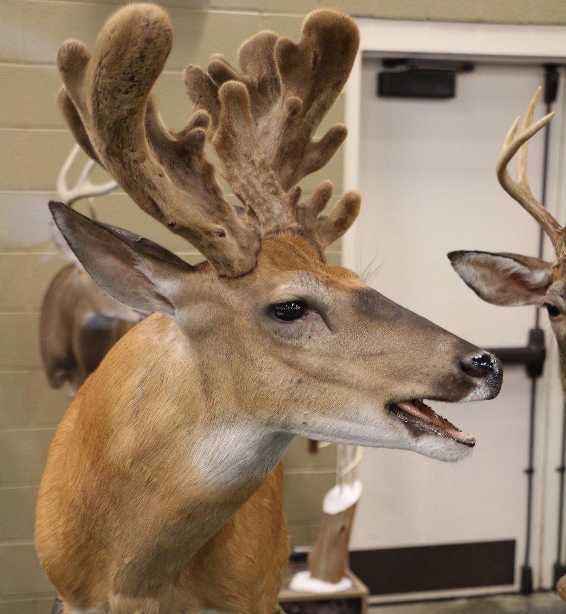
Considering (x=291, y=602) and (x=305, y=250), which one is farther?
(x=291, y=602)

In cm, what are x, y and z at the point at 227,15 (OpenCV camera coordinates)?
(-20, -103, 274)

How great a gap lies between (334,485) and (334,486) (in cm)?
1

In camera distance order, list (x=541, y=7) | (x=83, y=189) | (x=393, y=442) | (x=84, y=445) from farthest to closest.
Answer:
1. (x=541, y=7)
2. (x=83, y=189)
3. (x=84, y=445)
4. (x=393, y=442)

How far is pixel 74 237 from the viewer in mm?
1066

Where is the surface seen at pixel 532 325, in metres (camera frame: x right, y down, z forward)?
(1.09, 0.08, 3.36)

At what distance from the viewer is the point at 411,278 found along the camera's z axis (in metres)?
3.25

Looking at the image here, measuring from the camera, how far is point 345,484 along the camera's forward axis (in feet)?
9.12

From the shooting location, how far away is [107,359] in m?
1.30

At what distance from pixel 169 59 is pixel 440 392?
201cm

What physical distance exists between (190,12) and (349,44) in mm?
1583

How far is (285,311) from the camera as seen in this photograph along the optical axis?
108 centimetres

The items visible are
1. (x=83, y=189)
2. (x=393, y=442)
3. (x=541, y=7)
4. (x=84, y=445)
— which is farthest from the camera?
(x=541, y=7)

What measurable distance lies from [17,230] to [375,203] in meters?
1.41

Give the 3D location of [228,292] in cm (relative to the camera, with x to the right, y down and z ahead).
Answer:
(-8, -2, 111)

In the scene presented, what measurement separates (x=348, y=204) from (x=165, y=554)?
0.65 meters

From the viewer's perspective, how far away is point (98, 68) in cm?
97

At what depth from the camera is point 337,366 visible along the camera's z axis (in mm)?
1067

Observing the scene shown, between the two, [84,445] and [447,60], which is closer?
[84,445]

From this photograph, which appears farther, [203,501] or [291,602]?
[291,602]

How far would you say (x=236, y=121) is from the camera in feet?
3.78

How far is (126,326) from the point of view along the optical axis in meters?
2.39

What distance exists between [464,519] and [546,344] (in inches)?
33.7
